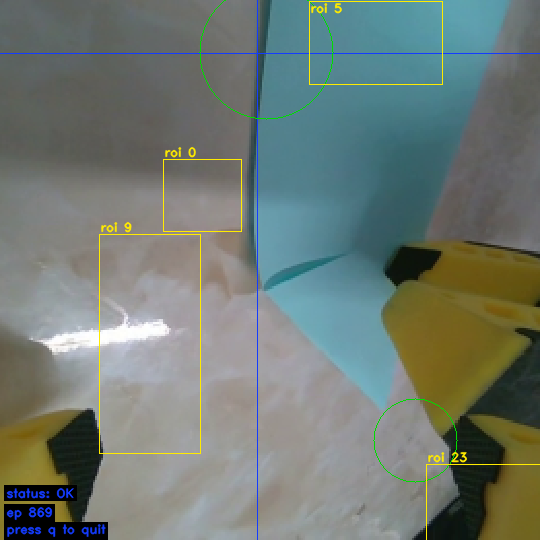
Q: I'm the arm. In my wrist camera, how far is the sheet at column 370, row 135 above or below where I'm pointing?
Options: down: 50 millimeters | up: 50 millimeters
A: up: 50 millimeters
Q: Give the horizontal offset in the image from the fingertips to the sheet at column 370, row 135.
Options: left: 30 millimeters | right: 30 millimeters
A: right: 30 millimeters
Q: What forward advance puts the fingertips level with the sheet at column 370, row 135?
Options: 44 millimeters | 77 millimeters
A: 77 millimeters
